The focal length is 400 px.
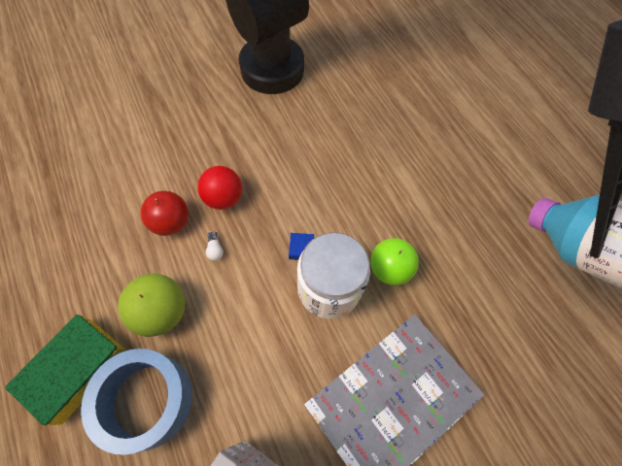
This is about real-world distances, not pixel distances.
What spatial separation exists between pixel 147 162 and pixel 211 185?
149mm

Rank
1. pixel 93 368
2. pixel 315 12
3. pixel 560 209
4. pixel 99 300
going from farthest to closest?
1. pixel 315 12
2. pixel 99 300
3. pixel 93 368
4. pixel 560 209

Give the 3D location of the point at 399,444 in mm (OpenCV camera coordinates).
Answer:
(99, 234, 446)

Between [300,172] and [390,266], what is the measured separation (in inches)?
8.27

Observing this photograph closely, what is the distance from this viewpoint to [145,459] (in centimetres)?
45.0

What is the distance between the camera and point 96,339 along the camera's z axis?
1.532 ft

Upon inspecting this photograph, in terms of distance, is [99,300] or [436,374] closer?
[436,374]

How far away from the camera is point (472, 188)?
610 millimetres

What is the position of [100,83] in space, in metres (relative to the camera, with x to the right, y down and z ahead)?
(-0.353, -0.250, 0.676)

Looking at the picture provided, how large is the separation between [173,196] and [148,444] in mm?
292

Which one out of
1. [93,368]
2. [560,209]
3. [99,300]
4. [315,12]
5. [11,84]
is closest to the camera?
[560,209]

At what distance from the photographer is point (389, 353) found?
486 mm

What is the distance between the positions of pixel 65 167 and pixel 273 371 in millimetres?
435

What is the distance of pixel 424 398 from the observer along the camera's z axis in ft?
1.530

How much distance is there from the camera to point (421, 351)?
488mm

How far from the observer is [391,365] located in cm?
48.1

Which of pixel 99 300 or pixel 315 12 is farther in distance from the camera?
pixel 315 12

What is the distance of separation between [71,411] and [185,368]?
0.130m

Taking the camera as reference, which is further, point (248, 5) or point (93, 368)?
point (248, 5)

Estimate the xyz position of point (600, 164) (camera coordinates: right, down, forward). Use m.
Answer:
(0.456, -0.108, 0.635)

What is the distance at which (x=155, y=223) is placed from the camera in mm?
520

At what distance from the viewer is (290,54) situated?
660mm

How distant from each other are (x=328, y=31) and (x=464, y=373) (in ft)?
2.031
